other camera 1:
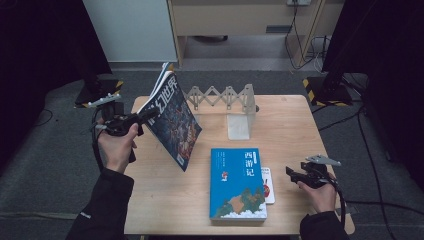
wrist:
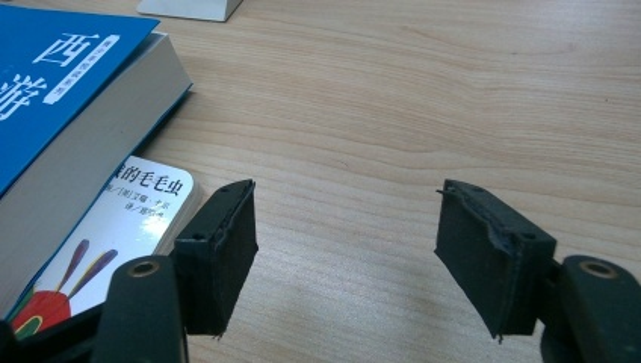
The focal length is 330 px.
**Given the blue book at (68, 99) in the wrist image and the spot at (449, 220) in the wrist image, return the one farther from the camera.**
the blue book at (68, 99) in the wrist image

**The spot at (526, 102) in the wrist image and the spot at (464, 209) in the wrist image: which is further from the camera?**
the spot at (526, 102) in the wrist image

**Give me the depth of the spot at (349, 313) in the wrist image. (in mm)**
123 mm

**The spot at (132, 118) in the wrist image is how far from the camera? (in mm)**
158 mm

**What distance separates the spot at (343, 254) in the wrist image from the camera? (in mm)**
136 mm

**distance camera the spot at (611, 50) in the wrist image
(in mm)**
179 mm

